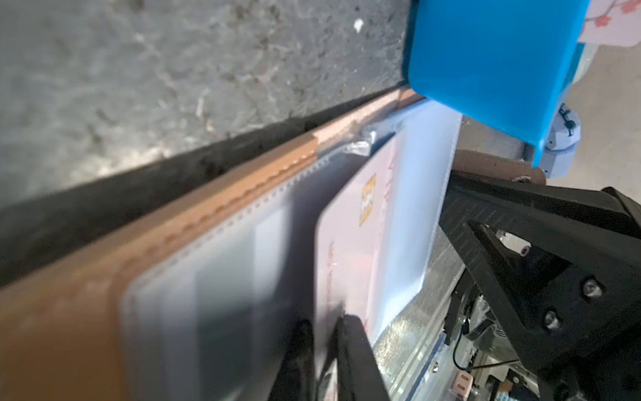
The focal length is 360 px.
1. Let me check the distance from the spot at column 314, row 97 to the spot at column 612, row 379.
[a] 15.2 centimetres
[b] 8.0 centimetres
[a]
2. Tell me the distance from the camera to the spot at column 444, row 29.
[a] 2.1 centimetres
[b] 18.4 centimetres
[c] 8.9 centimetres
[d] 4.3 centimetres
[c]
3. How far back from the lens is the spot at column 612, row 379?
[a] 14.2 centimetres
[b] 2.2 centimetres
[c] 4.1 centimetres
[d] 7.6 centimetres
[a]
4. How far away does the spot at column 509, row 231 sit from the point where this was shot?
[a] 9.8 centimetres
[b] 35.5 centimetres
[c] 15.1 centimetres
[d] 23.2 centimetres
[c]
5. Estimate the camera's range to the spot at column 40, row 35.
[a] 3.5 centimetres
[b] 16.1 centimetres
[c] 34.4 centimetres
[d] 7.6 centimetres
[a]
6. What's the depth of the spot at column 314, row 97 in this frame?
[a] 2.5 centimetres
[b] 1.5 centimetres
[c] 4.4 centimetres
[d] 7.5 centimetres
[d]
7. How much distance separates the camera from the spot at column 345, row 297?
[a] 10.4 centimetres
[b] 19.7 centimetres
[a]
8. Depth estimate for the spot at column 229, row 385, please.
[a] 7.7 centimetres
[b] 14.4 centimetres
[a]
